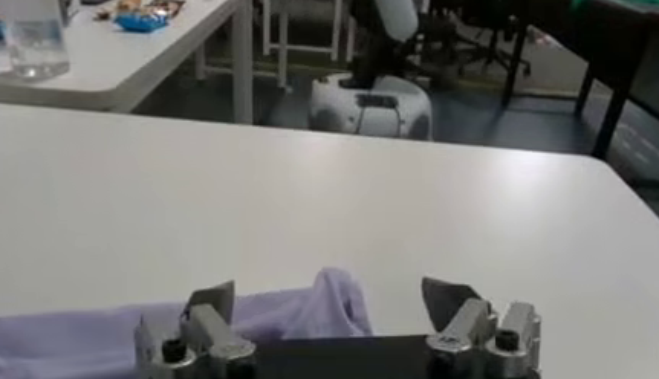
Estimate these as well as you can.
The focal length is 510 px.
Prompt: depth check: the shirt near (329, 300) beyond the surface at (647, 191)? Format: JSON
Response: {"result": false}

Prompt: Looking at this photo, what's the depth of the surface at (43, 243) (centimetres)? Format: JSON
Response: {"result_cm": 37.9}

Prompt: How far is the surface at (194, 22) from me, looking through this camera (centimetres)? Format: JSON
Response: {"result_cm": 104.3}

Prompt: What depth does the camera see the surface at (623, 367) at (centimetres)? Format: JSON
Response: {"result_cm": 31.0}

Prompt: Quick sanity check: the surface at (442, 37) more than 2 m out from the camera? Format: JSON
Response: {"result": true}

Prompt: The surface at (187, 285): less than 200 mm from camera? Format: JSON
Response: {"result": false}

